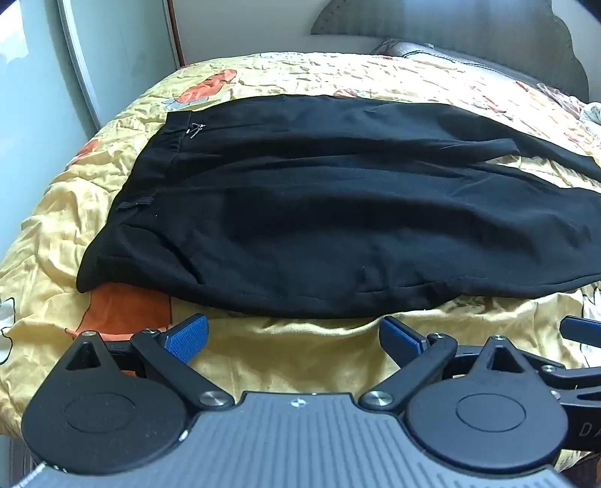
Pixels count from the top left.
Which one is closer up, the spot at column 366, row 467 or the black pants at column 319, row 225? The spot at column 366, row 467
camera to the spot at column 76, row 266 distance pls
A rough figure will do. ~20 centimetres
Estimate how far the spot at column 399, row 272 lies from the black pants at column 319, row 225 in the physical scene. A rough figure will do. ~7 centimetres
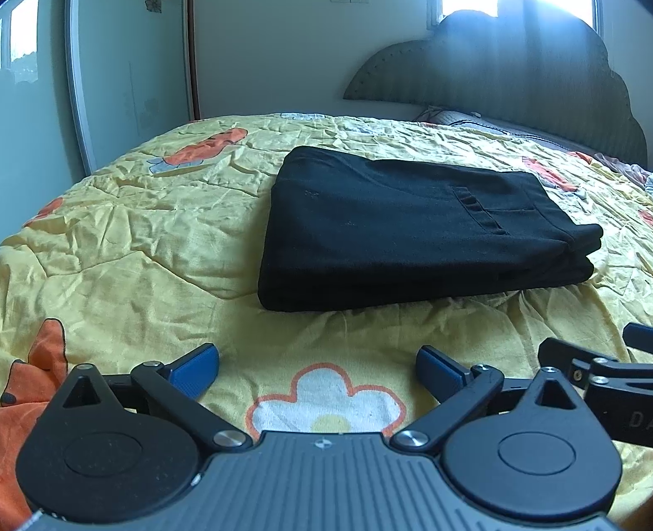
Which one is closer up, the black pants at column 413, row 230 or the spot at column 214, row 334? The spot at column 214, row 334
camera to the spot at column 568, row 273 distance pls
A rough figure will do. ~20 centimetres
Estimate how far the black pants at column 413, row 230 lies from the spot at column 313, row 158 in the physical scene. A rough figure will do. ~15 centimetres
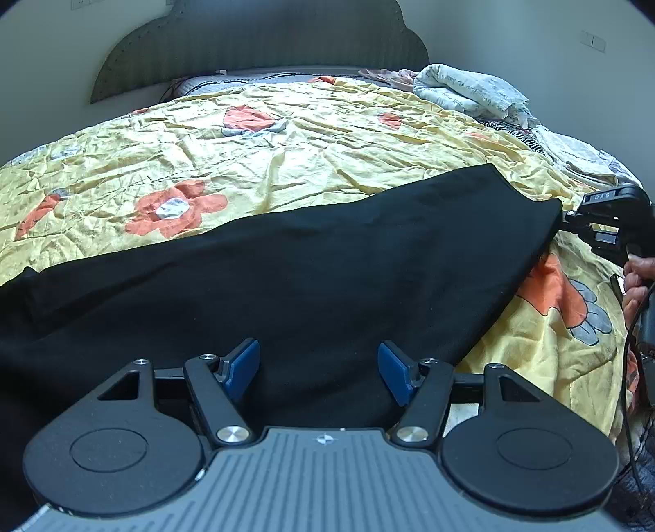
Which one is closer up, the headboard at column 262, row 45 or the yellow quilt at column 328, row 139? The yellow quilt
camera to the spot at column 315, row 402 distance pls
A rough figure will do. ~14 centimetres
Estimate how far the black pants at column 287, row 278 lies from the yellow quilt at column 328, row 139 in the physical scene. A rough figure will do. ~29 centimetres
